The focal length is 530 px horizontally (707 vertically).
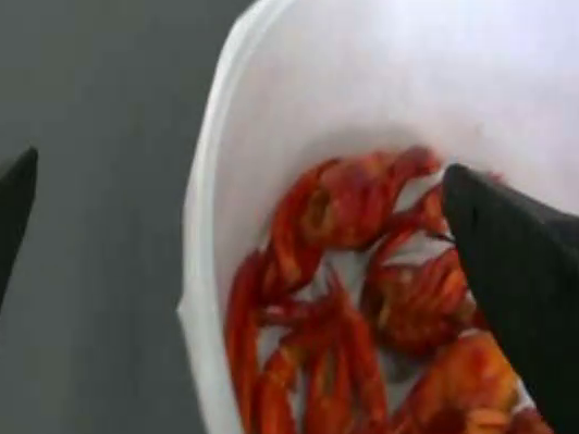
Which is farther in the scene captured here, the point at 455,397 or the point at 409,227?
the point at 409,227

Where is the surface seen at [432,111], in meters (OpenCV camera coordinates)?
(0.062, -0.036, 0.249)

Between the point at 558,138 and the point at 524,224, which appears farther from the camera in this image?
the point at 558,138

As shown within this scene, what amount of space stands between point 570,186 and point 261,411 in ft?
0.522

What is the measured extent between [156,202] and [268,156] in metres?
0.069

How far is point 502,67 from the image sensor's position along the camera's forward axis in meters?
0.244

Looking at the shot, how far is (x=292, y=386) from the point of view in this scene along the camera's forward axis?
198 millimetres

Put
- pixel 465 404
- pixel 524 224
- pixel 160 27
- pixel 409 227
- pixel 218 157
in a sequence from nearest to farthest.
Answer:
pixel 524 224 < pixel 218 157 < pixel 465 404 < pixel 409 227 < pixel 160 27

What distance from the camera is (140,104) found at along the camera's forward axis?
276 millimetres

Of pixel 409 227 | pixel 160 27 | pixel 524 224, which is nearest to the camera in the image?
pixel 524 224

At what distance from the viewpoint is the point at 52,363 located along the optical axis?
0.673ft

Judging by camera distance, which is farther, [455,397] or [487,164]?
[487,164]

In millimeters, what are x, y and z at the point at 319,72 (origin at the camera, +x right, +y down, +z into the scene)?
(12, -45, 220)

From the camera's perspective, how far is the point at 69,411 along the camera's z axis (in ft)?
0.653

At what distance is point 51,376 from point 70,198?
6.8cm

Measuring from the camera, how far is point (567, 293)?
96mm

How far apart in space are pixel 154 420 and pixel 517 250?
14.9 centimetres

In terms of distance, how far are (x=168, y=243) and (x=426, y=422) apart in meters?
0.122

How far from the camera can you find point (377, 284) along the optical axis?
0.220 metres

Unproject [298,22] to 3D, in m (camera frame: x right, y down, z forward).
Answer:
(0.003, -0.056, 0.202)

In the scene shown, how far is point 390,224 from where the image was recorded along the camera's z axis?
0.237m

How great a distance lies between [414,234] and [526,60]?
73 mm

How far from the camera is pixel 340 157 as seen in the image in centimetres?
24.0
